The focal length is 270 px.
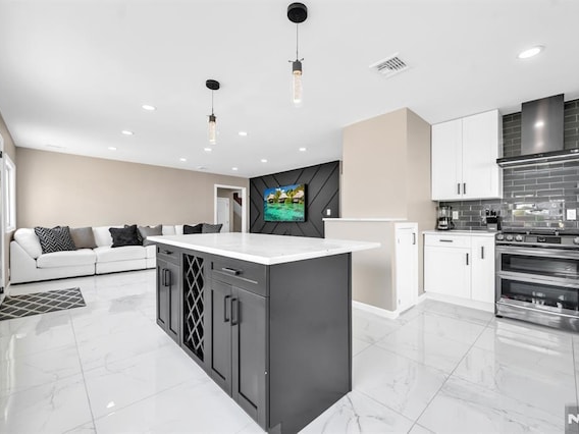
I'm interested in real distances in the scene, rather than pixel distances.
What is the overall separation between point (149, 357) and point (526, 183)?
4.48m

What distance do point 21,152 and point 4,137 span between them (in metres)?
1.64

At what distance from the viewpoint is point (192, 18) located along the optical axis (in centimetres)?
186

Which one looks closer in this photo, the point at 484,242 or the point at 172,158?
the point at 484,242

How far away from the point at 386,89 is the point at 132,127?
3.72 meters

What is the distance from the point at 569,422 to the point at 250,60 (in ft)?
10.6

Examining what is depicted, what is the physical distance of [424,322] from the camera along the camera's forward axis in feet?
9.21

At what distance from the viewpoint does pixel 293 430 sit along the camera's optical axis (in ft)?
4.52

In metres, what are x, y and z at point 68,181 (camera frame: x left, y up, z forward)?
(4.61, 0.74, 5.88)

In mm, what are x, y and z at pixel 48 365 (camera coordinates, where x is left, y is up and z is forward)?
(1814, -1123, 2126)

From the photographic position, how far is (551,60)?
219cm

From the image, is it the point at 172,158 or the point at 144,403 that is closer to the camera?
the point at 144,403

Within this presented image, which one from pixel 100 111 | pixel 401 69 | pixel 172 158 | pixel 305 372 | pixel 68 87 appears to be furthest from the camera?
pixel 172 158

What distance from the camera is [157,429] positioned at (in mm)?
1442

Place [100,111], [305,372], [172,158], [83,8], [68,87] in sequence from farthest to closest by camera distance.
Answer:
[172,158]
[100,111]
[68,87]
[83,8]
[305,372]

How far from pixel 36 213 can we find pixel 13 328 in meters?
3.67

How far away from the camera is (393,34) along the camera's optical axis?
1.94 m

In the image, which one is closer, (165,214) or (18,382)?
(18,382)

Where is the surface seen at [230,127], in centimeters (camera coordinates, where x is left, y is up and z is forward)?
(88, 137, 415)

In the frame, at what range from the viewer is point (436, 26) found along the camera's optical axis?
1.85m

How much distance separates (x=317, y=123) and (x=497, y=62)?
2154 millimetres

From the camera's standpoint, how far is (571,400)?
152cm

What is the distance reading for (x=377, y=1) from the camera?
1.65 meters
